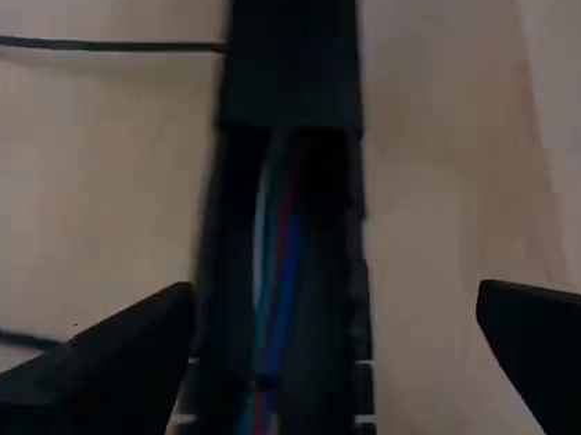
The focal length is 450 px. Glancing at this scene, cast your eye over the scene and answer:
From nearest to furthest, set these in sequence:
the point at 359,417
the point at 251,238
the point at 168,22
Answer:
the point at 359,417 → the point at 251,238 → the point at 168,22

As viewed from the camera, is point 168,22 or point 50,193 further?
point 168,22

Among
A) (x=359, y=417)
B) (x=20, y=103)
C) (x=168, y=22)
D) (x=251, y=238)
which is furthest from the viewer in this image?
(x=168, y=22)

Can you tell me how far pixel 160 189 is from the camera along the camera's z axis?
184 mm

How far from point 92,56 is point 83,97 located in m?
0.025

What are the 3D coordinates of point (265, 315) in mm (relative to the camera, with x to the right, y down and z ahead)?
(-9, 35, 160)

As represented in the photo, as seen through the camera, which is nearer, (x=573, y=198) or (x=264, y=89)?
(x=264, y=89)

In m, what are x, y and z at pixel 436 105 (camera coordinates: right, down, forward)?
(0.067, -0.052, 0.207)

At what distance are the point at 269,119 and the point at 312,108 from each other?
0.052 feet

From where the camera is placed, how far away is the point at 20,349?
0.156 metres

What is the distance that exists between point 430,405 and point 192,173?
12.7cm

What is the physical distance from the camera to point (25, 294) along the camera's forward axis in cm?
16.5

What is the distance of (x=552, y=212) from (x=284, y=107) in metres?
0.120

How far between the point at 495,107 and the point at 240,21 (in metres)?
0.122

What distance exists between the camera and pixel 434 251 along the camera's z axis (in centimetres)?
17.5

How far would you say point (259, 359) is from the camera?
154mm

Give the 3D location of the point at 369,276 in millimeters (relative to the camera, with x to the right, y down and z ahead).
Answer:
(30, 22, 170)

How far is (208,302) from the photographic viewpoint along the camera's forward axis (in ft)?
0.529

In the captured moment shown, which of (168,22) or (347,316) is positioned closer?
(347,316)

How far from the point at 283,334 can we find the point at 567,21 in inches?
8.76

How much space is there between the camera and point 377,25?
228mm

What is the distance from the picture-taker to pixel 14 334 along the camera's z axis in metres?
0.158

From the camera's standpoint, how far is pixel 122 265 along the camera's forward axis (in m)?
0.170
